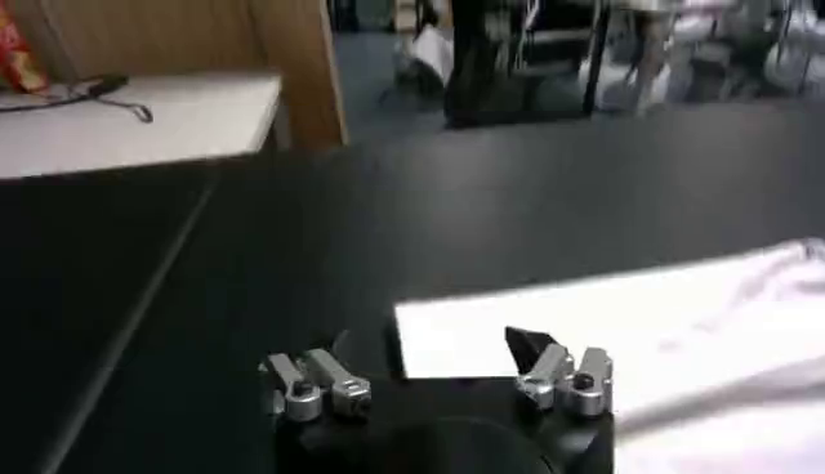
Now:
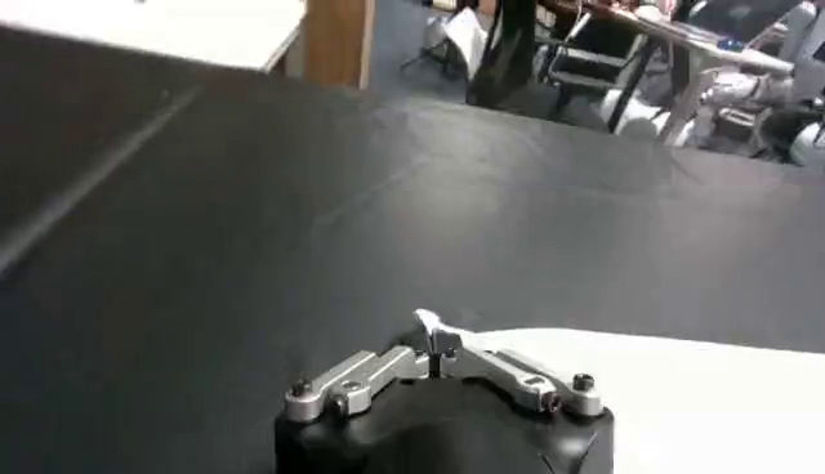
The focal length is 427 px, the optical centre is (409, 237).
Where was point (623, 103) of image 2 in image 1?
[594, 73]
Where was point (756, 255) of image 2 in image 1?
[680, 194]
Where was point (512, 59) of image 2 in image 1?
[474, 68]
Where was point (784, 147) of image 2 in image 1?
[758, 71]
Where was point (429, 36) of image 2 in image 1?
[400, 61]
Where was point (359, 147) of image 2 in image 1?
[346, 195]
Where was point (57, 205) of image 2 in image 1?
[146, 297]
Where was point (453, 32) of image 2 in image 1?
[420, 51]
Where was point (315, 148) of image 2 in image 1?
[313, 206]
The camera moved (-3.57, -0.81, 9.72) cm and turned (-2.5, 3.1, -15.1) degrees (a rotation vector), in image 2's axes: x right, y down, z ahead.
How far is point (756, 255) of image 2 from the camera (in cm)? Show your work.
In image 1: (680, 194)
Lens distortion: small
With the camera's turn undone = (680, 194) rotated by (2.5, -3.1, 15.1) degrees = (653, 244)
Parallax in x = 653 - 756 = -103 px
Pixels from centre = 653 - 409 = 244 px
Depth = (focal length · move right - pixels from centre · move ahead) / parallax = (427 · (-3.57) - 244 · 9.72) / (-103) = (-1524.39 - 2371.68) / (-103) = -3896.07 / (-103) = 37.8 cm
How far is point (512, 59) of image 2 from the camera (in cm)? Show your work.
In image 1: (474, 68)
Lens distortion: small
With the camera's turn undone = (474, 68) rotated by (2.5, -3.1, 15.1) degrees = (496, 68)
Parallax in x = 496 - 512 = -16 px
Pixels from centre = 496 - 409 = 87 px
Depth = (focal length · move right - pixels from centre · move ahead) / parallax = (427 · (-3.57) - 87 · 9.72) / (-16) = (-1524.39 - 845.64) / (-16) = -2370.03 / (-16) = 148.1 cm
